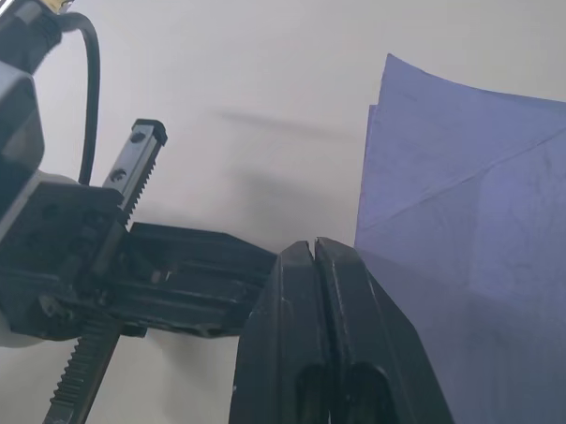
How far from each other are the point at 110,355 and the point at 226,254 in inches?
2.08

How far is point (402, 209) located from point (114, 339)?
107mm

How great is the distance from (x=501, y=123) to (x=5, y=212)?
6.14 inches

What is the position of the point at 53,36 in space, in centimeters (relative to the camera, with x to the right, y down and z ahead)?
(-6.9, -5.3, 10.9)

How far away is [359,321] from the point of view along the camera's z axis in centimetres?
6.3

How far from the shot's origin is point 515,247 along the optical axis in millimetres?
97

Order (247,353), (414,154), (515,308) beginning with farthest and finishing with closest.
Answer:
(414,154)
(515,308)
(247,353)

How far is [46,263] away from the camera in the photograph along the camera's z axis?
0.102m

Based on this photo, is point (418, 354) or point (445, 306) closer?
point (418, 354)

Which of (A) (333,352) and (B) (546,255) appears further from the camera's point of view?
(B) (546,255)

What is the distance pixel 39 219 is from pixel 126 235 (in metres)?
0.025

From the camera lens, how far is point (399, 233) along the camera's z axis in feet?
0.374

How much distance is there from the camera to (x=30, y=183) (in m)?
0.114

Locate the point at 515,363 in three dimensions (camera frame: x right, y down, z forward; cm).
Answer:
(5.4, 3.5, 8.4)

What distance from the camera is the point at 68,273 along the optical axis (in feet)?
0.331

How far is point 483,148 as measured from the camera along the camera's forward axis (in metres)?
0.116

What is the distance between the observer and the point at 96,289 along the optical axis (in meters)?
0.110

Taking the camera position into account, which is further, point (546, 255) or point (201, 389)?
point (201, 389)

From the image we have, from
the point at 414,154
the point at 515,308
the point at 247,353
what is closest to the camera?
the point at 247,353

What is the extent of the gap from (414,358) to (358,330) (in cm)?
1.0

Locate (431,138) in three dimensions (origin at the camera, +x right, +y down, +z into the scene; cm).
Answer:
(5.1, -2.5, 12.5)

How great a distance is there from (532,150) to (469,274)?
0.144 ft

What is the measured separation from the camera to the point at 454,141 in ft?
0.399
